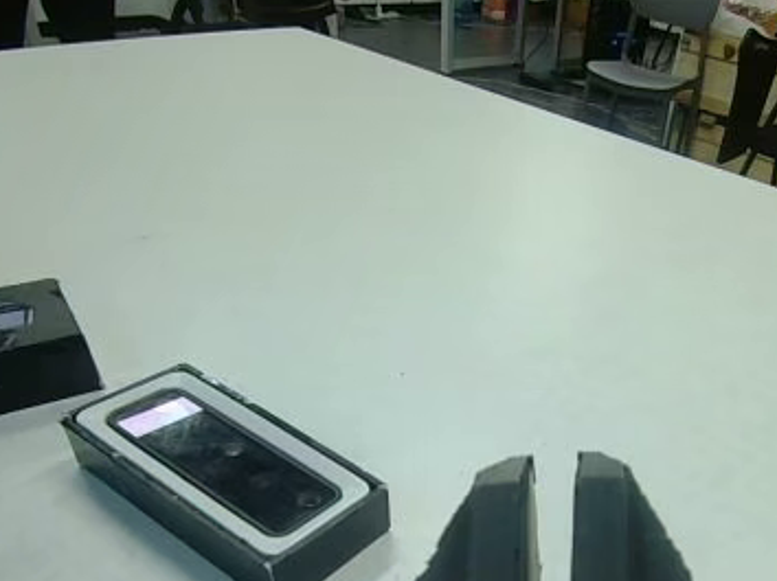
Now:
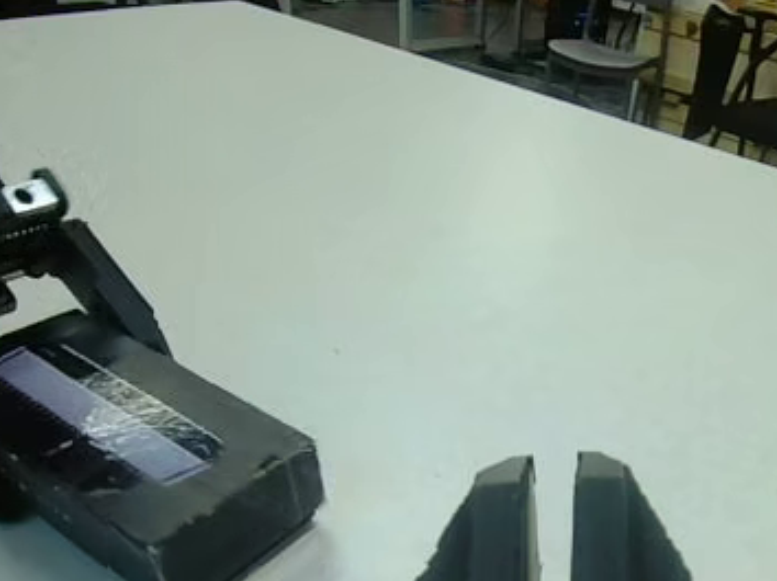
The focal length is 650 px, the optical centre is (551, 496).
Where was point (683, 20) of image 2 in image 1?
[721, 43]
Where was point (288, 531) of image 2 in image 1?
[368, 540]
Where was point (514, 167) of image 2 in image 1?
[562, 198]
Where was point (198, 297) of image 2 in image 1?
[276, 320]
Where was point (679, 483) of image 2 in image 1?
[719, 507]
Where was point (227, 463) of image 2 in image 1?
moved
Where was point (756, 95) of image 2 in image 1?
out of view
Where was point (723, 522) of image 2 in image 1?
[760, 546]
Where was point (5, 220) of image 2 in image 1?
moved
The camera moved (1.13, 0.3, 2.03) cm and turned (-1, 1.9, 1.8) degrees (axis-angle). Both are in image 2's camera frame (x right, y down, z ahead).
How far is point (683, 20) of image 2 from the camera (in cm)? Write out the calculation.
Same point in image 1: (721, 43)
Lens distortion: small
Corrected for the turn = (721, 43) rotated by (1, -1.9, -1.8) degrees = (686, 25)
Disparity in y = 25 - 20 = 5 px, too small to triangulate
Estimated depth ≈ 238.5 cm
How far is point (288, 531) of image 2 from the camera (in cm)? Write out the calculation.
Same point in image 1: (368, 540)
Lens distortion: small
Corrected for the turn = (368, 540) rotated by (1, -1.9, -1.8) degrees = (346, 535)
Disparity in x = 346 - 288 = 58 px
Pixels from centre = 346 - 551 = -205 px
Depth = (focal length · move right - pixels from centre · move ahead) / disparity = (650 · 1.13 - (-205) · 2.03) / 58 = (734.5 - (-416.15)) / 58 = 1150.65 / 58 = 19.8 cm
